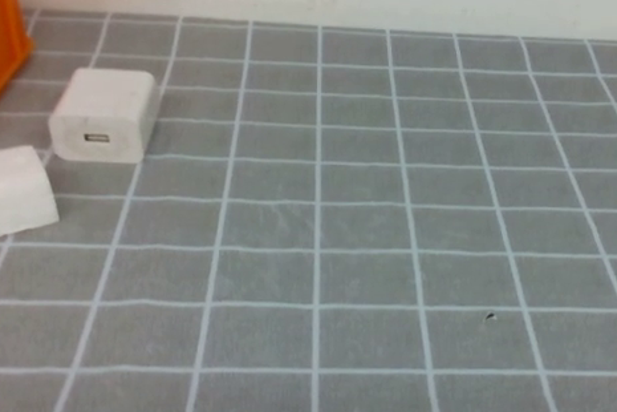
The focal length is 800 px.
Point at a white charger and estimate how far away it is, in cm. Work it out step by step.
Position in the image: (104, 116)
Edge pixels: (53, 114), (156, 117)
Apparent size = √((156 - 53)² + (117 - 114)²) = 103 px
Actual size ≈ 5.6 cm
Distance = focal length · actual size / apparent size = 800 · 5.6 / 103 = 43.5 cm
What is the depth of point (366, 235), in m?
0.42
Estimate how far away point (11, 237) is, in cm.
39.1
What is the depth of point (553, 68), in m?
0.58
